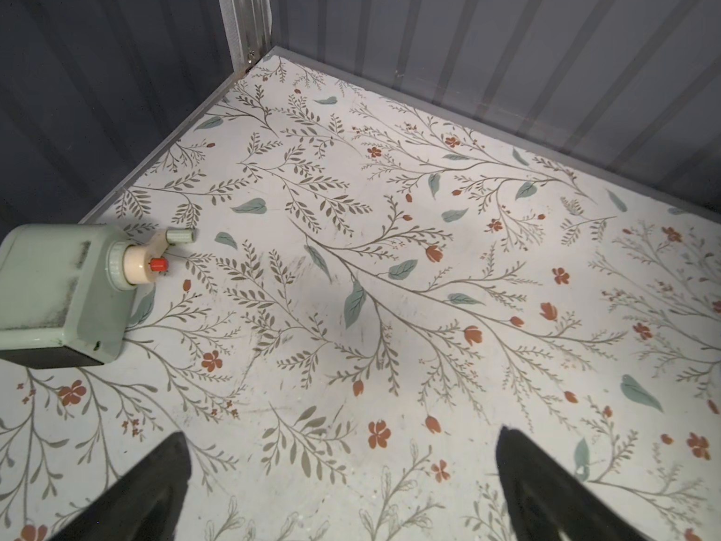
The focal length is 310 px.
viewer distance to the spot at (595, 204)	0.345 metres
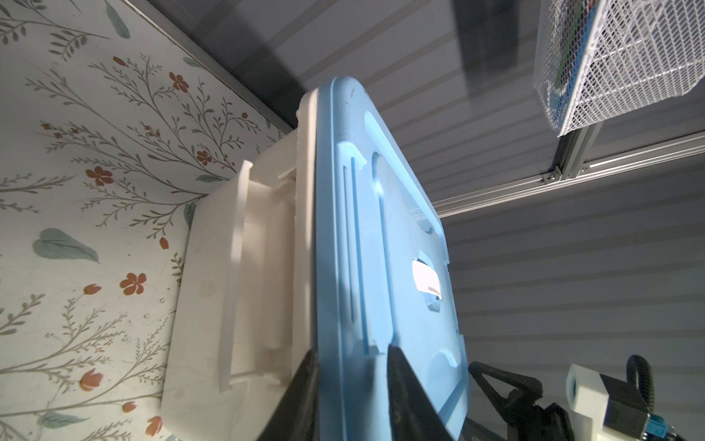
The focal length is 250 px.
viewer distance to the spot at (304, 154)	0.135 metres
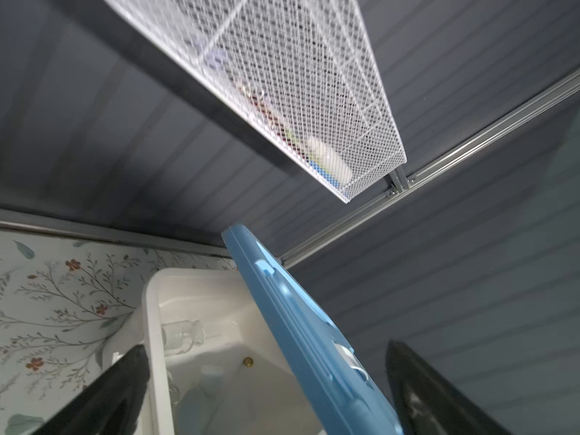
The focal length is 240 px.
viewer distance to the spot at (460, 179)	0.706 metres
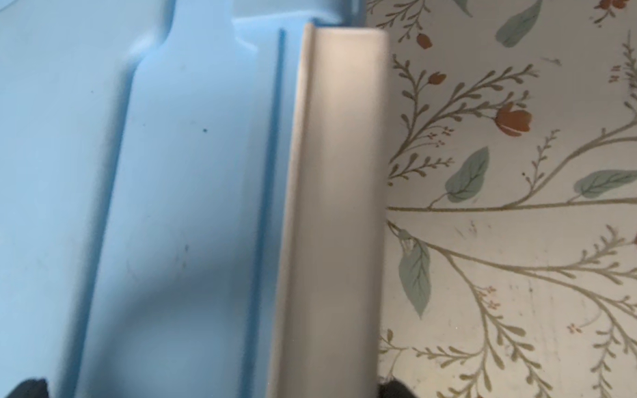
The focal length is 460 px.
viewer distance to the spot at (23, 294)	0.101 metres
